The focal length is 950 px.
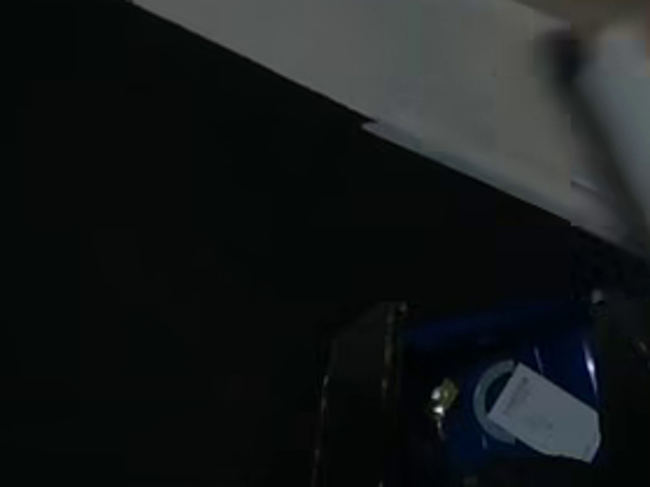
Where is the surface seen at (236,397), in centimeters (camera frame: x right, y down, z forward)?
(-6.4, 11.3, 72.8)

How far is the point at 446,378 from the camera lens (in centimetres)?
69.2

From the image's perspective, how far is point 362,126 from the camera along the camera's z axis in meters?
0.772

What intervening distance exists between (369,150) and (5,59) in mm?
317

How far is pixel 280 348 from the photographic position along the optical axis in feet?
2.406

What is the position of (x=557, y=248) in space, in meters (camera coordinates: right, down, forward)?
(0.182, 0.004, 0.729)

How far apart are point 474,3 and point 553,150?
147mm

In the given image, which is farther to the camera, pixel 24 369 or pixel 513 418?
pixel 24 369

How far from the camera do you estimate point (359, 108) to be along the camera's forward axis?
77.6 centimetres

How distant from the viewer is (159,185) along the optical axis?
2.552 ft

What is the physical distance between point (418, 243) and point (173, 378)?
21.1 cm

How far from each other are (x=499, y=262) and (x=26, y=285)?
36.7 cm

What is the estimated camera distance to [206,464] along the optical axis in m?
0.718

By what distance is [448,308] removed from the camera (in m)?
0.727

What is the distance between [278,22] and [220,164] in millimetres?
134

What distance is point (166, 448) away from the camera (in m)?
0.725

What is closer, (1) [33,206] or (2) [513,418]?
(2) [513,418]

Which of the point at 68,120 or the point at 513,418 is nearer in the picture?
the point at 513,418

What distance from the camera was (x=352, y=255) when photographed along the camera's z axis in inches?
29.35

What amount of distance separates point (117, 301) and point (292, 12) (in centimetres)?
27.7

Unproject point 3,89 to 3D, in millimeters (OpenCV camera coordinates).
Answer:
(-264, -128, 814)
